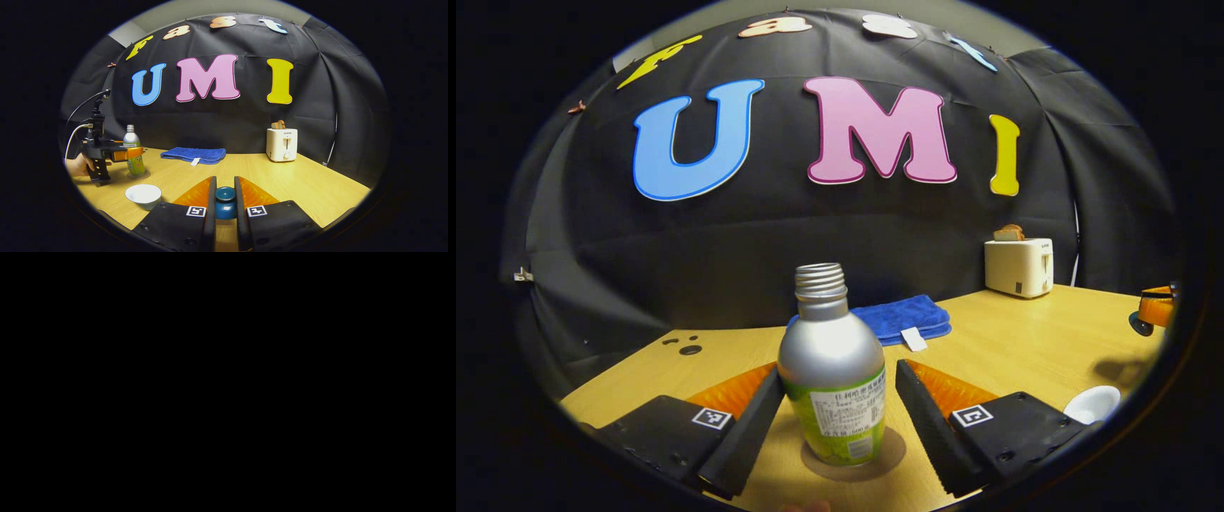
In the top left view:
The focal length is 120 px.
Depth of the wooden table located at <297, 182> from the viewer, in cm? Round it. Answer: 25 centimetres
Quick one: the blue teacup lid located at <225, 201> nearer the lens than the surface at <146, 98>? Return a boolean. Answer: True
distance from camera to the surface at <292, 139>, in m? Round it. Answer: 0.42 metres
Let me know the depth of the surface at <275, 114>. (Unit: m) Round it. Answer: 0.60 metres
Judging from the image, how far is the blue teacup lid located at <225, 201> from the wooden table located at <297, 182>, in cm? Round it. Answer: 29 centimetres
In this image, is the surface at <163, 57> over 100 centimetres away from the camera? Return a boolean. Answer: False
